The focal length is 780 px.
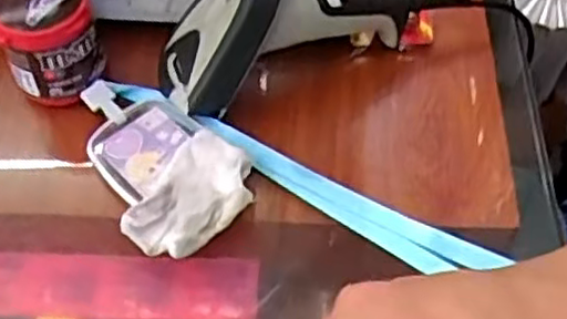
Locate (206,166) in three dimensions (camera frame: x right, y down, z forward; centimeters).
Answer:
(-4.9, 0.4, 50.1)

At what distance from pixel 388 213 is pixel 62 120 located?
0.797ft

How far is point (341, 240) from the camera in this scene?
508mm

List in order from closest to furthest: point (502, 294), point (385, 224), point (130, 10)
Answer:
1. point (502, 294)
2. point (385, 224)
3. point (130, 10)

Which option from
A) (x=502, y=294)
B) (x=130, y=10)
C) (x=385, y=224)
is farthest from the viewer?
(x=130, y=10)

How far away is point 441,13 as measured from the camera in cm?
59.4

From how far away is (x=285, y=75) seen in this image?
63.1cm

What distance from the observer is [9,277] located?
0.546 metres

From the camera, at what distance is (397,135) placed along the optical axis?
54.4cm

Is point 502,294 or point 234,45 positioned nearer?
point 502,294

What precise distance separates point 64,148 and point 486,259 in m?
0.308

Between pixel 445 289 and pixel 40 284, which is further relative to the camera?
pixel 40 284

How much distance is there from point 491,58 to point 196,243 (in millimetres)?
276

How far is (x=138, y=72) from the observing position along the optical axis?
0.635 meters

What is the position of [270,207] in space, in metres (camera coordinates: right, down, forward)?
(-0.008, 0.032, 0.520)

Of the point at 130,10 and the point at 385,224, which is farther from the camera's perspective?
the point at 130,10

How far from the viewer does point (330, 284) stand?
51.2cm

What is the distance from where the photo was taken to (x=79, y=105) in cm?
56.0

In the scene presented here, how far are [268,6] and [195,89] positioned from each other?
0.249ft

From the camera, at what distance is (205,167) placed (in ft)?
1.644

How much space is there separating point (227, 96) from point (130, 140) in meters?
0.074

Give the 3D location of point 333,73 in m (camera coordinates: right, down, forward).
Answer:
(0.040, -0.068, 0.619)

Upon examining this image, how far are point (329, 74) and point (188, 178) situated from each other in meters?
0.177
